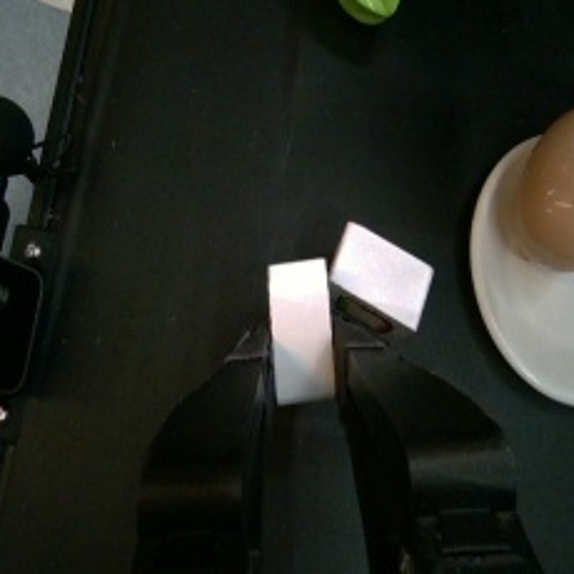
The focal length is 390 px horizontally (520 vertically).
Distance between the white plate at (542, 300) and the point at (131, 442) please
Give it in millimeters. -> ~216 mm
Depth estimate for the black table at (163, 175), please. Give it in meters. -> Depth: 0.212 m.
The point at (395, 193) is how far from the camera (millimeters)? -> Approximately 217 mm.
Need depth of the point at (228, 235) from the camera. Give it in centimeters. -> About 20.8 cm from the camera.
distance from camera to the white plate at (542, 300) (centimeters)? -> 20.5 cm from the camera.
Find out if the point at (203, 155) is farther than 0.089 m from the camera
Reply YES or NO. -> YES.
